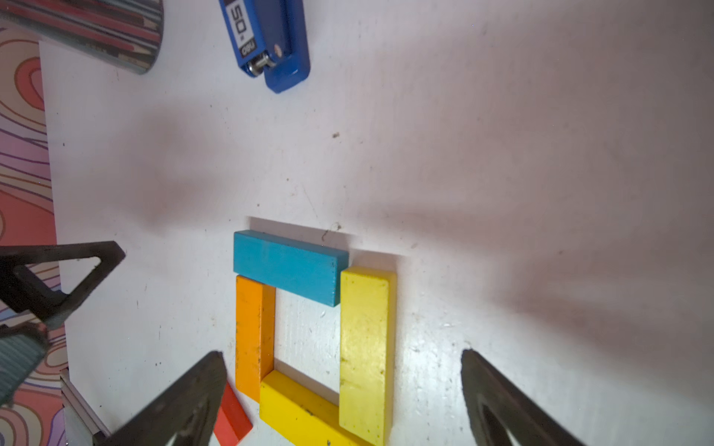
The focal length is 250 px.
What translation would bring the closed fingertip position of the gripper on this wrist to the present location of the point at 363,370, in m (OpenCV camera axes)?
(0.008, 0.027, 0.046)

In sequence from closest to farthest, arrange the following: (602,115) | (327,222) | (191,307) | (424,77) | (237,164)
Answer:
(602,115) < (424,77) < (327,222) < (237,164) < (191,307)

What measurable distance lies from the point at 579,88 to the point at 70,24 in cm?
34.6

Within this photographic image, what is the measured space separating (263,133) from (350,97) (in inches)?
2.94

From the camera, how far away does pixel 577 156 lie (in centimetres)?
10.2

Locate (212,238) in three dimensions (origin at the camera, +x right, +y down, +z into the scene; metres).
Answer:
(-0.123, 0.013, 0.227)

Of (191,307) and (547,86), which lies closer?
(547,86)

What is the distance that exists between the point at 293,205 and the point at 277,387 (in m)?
0.12

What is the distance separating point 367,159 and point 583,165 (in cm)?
9.7

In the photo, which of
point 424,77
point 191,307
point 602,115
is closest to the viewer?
point 602,115

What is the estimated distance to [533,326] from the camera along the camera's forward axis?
0.374 ft

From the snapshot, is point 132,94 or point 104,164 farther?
point 104,164

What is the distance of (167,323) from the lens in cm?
27.7

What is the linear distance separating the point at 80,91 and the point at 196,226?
0.32m

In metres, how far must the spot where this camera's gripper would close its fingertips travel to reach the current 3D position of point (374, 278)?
0.05

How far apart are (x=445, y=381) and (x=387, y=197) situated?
0.323ft

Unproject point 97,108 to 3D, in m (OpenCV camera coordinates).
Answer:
(-0.335, -0.143, 0.334)

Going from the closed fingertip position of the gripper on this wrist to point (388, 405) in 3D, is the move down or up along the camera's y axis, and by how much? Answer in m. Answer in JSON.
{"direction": "down", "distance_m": 0.046}

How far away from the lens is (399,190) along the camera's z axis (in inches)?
5.50

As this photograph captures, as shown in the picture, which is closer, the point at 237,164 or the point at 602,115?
the point at 602,115

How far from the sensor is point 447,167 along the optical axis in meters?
0.13

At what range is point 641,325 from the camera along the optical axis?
97mm

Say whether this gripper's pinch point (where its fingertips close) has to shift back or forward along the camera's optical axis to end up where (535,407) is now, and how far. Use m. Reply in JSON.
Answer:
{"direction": "back", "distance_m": 0.029}

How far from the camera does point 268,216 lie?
0.624ft

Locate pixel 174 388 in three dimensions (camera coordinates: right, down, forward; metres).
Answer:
(-0.051, 0.046, 0.074)

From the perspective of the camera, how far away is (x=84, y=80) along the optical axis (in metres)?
0.35

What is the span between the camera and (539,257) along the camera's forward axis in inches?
4.37
